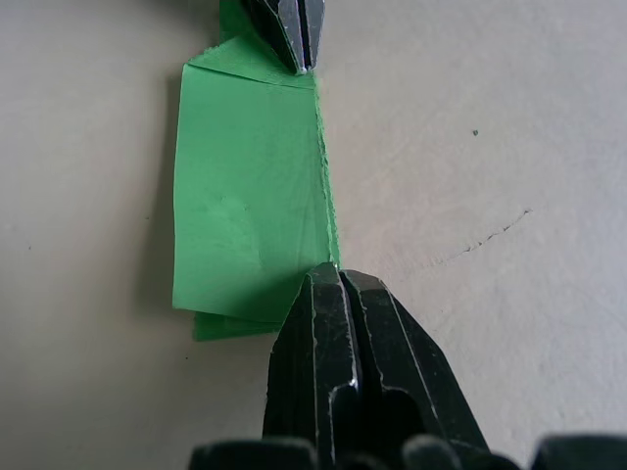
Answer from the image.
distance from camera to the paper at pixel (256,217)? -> 10.9 centimetres
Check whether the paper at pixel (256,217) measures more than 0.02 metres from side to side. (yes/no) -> yes
